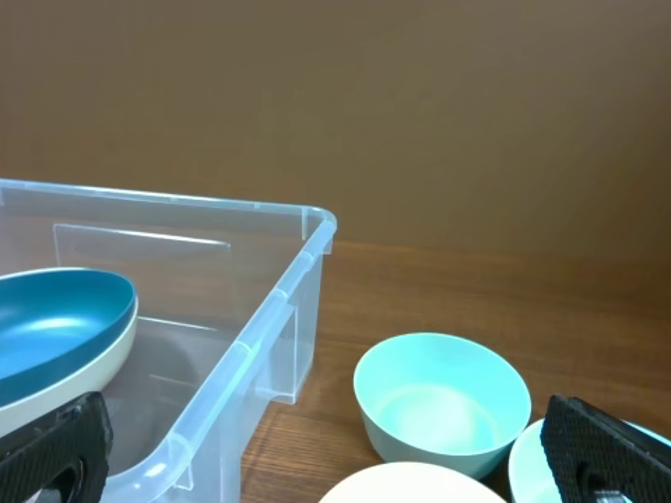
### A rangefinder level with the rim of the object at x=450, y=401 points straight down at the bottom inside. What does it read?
Around 46mm

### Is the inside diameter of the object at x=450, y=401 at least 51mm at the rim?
Yes

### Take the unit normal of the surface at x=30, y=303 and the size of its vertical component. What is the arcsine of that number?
Around 48 degrees

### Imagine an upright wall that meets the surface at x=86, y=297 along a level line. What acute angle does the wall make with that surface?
Around 39 degrees

